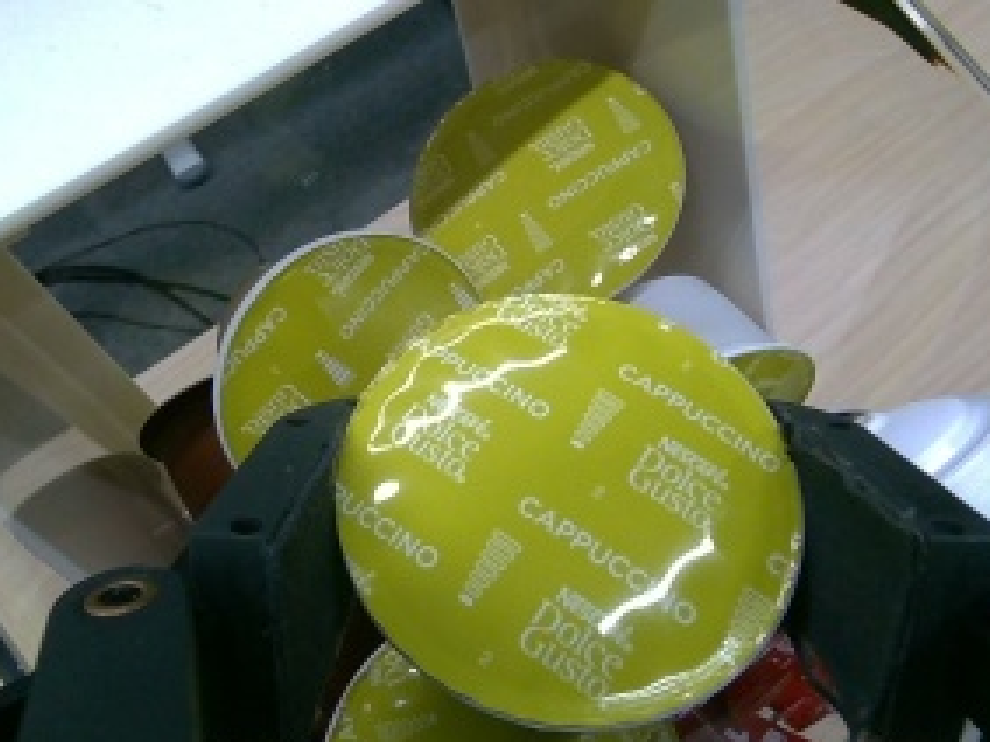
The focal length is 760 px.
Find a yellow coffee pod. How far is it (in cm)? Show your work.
Position in the image: (571, 491)
Opposite edges: (337, 511), (799, 511)
Size in the image = 799 − 337 = 462 px
Physical size ≈ 5.2 cm
Depth = focal length × physical size ÷ size in the image = 760 × 5.2 ÷ 462 = 8.6 cm
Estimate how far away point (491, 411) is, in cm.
8.5
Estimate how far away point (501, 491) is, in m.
0.082
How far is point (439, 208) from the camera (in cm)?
14.6
